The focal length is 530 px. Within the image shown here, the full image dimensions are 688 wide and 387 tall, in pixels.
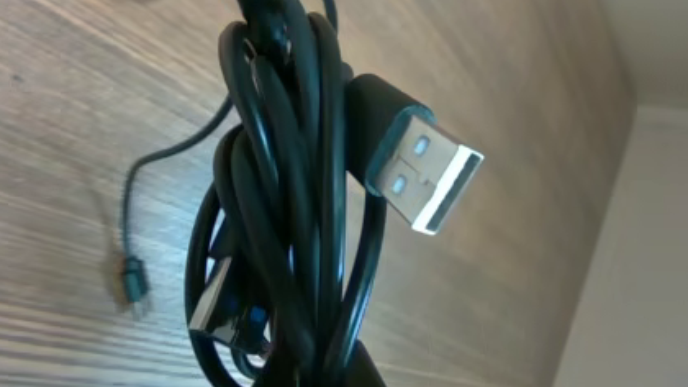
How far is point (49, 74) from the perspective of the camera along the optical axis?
0.223 m

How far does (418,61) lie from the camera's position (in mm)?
422

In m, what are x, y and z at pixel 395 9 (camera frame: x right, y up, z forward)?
(0.038, 0.136, 0.388)

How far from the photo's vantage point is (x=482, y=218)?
1.836ft

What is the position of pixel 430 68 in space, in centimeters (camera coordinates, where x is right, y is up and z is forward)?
(7.0, 10.3, 43.5)

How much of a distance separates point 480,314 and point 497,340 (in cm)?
7.5

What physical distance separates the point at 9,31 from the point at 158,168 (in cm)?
9.1

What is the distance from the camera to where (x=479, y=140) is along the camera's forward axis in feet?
1.709

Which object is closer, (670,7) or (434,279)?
(434,279)

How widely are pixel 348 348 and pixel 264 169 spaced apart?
3.4 cm

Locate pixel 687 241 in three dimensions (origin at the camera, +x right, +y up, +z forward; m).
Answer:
(0.526, -0.074, 0.831)

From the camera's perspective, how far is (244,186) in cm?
9.5

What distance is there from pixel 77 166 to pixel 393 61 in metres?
0.241

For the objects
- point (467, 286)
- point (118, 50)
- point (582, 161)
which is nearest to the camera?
point (118, 50)

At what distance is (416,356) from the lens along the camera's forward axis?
0.515 m

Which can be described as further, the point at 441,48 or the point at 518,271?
the point at 518,271

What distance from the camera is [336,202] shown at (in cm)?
9.3

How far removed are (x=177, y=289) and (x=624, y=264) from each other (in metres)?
0.790

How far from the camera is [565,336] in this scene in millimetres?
864

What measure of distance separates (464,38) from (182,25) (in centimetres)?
28.0

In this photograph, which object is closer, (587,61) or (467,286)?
(467,286)

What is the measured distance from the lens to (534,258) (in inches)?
27.34

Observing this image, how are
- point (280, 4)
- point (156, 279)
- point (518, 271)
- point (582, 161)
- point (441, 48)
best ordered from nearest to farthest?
point (280, 4), point (156, 279), point (441, 48), point (518, 271), point (582, 161)
